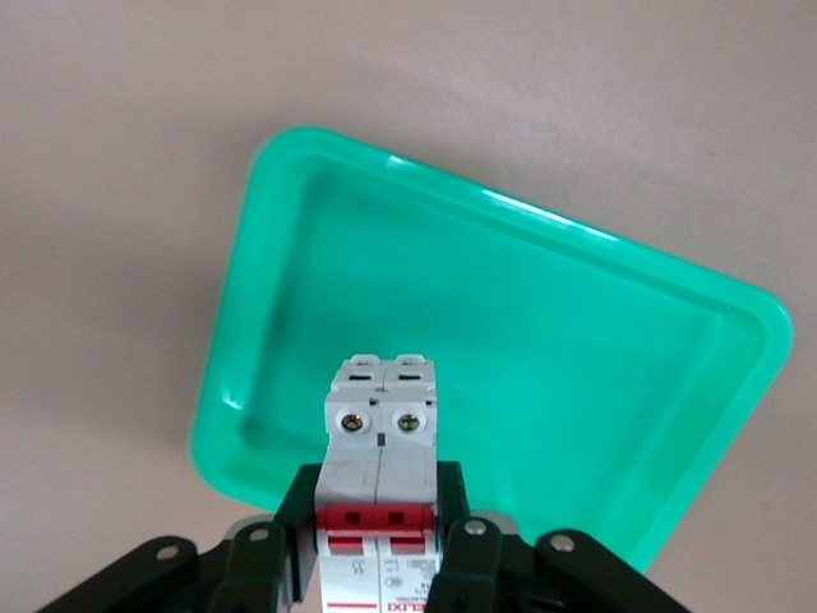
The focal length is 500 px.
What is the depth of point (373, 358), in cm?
18.9
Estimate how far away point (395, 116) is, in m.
0.289
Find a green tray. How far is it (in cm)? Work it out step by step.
Location: (605, 364)
Edges: (222, 294), (715, 465)
Span in the image = sqrt((715 - 222)^2 + (465 - 294)^2) = 522 px
Real span ≈ 32.7 cm
Depth = focal length * real span / span in the image = 500 * 32.7 / 522 = 31.3 cm
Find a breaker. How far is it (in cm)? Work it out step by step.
Location: (375, 491)
Edges: (316, 485), (435, 482)
Span in the image = sqrt((435 - 316)^2 + (485 - 482)^2) = 119 px
Real span ≈ 3.4 cm
Depth = focal length * real span / span in the image = 500 * 3.4 / 119 = 14.3 cm
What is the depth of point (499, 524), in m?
0.131
